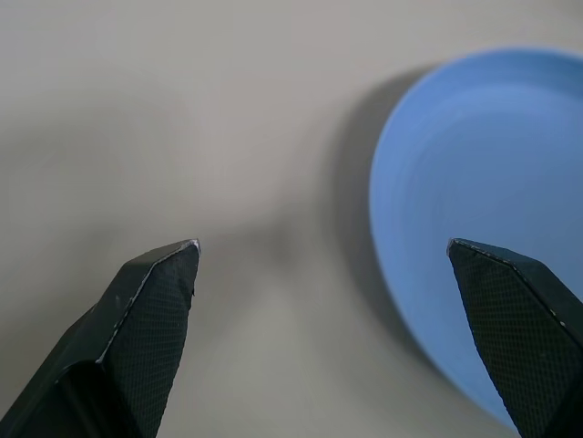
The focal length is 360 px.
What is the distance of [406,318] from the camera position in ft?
0.448

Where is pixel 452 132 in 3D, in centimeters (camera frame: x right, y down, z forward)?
(8.3, -4.7, 18.5)

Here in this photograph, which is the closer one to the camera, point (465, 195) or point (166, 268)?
point (166, 268)

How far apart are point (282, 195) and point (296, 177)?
0.012 metres

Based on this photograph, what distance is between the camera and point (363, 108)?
0.628 ft

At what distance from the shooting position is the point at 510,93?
19.7cm

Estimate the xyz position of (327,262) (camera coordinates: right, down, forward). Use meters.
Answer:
(0.016, 0.018, 0.159)

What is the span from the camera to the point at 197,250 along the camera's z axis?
101 millimetres

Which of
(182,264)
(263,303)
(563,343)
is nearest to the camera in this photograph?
(563,343)

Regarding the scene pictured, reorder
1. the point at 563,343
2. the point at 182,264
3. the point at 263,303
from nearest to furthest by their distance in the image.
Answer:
the point at 563,343 → the point at 182,264 → the point at 263,303

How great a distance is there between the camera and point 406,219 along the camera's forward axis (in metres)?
0.160

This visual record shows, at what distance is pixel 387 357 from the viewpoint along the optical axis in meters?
0.143

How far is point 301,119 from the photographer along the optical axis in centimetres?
18.4

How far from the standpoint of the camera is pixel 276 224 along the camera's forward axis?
0.163 m

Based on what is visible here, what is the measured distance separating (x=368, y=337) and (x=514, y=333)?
0.080m

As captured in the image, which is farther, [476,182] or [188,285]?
[476,182]

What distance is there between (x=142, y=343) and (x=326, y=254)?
0.341 ft

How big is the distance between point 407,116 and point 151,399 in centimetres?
15.8

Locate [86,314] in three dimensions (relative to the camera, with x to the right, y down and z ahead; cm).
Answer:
(-4.1, 1.8, 7.1)

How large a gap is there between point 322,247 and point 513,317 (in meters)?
0.095

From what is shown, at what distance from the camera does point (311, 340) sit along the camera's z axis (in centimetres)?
14.4

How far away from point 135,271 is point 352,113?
14.9 centimetres

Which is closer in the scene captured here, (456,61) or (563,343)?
(563,343)
